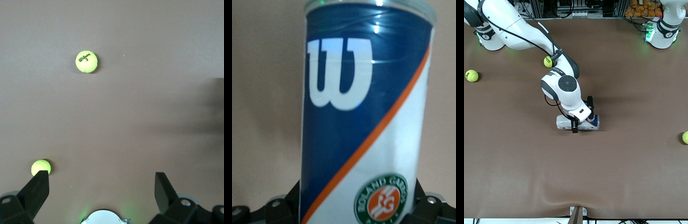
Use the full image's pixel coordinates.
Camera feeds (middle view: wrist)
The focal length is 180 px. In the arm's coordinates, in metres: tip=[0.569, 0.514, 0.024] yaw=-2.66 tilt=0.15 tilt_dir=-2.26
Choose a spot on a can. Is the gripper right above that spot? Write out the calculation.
Can: pixel (365, 116)
Spot straight below the gripper: (357, 169)
Offset right in the picture: about -0.002 m
Offset up in the picture: about 0.063 m
Picture right, in the arm's axes = (cos(yaw), sin(yaw)) = (cos(-2.66), sin(-2.66)) = (-0.886, -0.463)
Picture up, in the arm's axes = (-sin(yaw), cos(yaw)) = (0.463, -0.886)
Move = offset right * picture right + offset up * picture up = -0.002 * (-0.886, -0.463) + 0.063 * (0.463, -0.886) = (0.031, -0.055) m
Target = tip + move = (0.569, 0.514) + (0.031, -0.055) = (0.600, 0.459) m
Length of the move = sqrt(0.031^2 + (-0.055)^2) = 0.063 m
Lined up (within 0.02 m)? 0.063 >= 0.02, so no
